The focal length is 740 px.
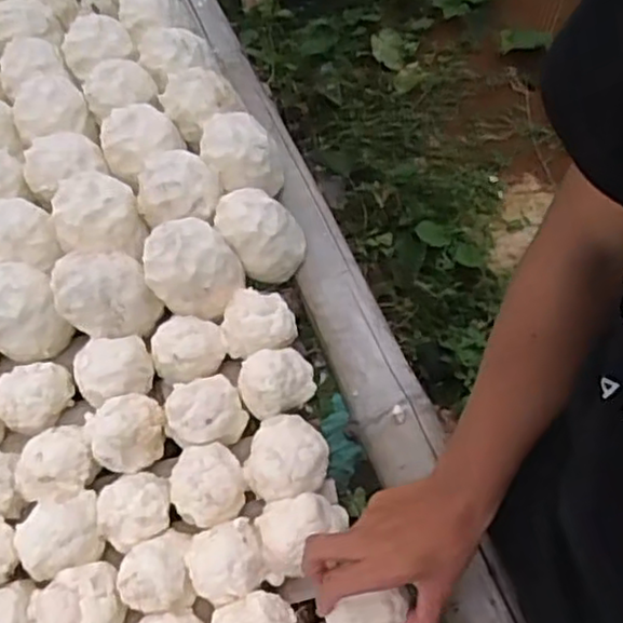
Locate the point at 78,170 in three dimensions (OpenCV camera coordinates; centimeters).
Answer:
(-24.6, -15.0, 78.5)

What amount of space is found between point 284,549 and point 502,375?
266mm

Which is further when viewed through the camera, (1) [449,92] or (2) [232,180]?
(1) [449,92]

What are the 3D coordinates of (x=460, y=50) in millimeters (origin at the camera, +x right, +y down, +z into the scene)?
(330, -579, 1597)

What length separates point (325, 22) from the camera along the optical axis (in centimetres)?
163.2

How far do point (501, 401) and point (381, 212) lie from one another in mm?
1075

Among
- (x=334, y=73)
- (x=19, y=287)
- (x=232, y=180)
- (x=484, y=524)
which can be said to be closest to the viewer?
(x=484, y=524)

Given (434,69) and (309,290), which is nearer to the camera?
(309,290)

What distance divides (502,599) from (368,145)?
111.2 centimetres

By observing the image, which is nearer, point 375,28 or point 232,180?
point 232,180

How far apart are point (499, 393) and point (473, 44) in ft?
4.232

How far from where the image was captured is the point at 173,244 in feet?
2.340

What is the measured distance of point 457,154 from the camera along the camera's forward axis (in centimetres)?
154.7

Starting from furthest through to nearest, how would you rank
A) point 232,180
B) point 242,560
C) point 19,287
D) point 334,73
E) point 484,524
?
point 334,73
point 232,180
point 19,287
point 242,560
point 484,524

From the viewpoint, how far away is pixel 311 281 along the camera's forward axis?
80.4 centimetres

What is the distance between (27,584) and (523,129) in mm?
1281

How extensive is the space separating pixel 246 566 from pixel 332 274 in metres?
0.313

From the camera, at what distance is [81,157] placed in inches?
31.54

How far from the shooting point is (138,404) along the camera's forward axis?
71.2cm

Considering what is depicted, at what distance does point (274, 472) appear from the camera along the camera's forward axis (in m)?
0.675

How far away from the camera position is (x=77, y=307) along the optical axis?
28.19 inches

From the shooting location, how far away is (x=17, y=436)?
745mm

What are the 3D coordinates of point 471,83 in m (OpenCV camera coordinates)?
(0.350, -0.500, 1.583)
